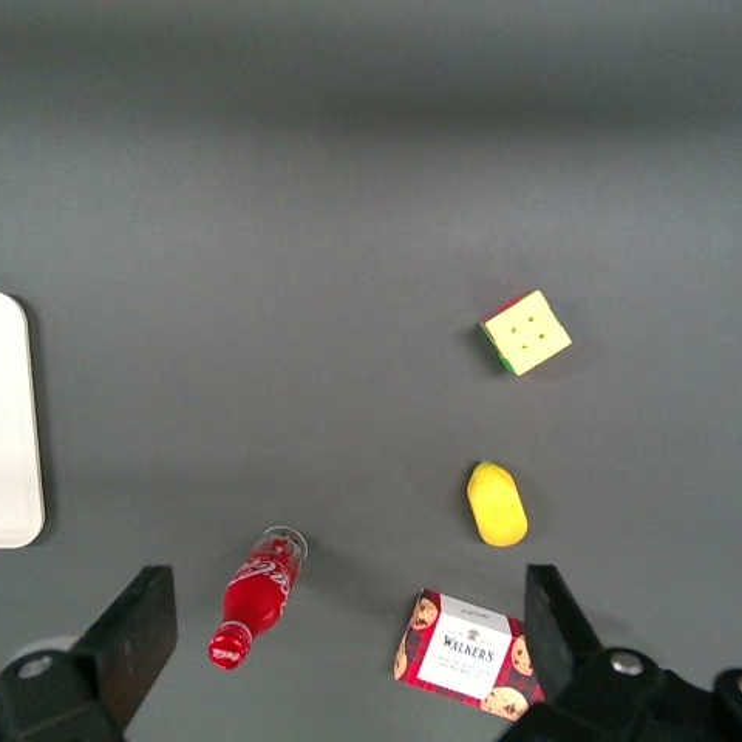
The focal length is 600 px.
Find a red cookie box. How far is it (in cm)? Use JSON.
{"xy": [461, 650], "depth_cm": 58.1}
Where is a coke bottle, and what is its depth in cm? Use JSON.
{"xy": [255, 599], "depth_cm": 49.2}
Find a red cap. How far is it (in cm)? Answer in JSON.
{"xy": [231, 642], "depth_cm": 44.4}
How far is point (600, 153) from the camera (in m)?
0.566
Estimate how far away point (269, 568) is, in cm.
53.3
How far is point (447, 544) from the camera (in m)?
0.611
